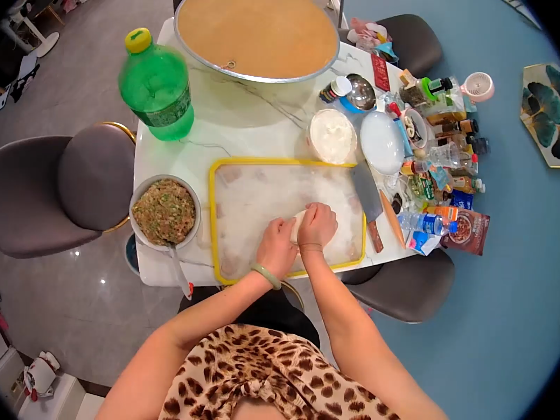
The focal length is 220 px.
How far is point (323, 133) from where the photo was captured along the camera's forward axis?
48.3 centimetres

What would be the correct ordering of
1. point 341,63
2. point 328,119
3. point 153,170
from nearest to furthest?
point 153,170 → point 328,119 → point 341,63

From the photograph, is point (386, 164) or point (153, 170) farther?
point (386, 164)

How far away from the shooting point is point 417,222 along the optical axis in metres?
0.59

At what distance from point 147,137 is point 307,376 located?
0.56m

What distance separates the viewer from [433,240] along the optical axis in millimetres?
641

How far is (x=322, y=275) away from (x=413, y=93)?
78.1cm

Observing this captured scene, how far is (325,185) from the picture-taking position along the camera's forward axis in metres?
0.56

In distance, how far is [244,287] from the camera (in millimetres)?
373

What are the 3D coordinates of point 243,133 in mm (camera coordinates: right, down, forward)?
(-86, -182, 483)

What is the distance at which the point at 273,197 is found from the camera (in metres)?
0.52

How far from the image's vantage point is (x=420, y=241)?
2.183 feet

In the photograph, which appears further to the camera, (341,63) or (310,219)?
(341,63)

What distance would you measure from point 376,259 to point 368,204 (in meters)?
0.20

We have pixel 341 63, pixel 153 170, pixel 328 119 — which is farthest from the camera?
pixel 341 63

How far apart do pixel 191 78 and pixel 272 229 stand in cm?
41.7

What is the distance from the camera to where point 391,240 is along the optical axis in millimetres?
663

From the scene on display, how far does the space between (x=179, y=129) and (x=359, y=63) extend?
643mm

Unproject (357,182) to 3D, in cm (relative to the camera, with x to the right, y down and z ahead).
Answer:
(22.2, -7.9, 58.6)

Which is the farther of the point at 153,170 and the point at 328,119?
the point at 328,119

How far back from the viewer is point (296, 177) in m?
0.54

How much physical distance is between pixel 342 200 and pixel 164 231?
0.45m

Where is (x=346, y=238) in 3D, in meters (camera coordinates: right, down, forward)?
(0.192, 0.082, 0.593)
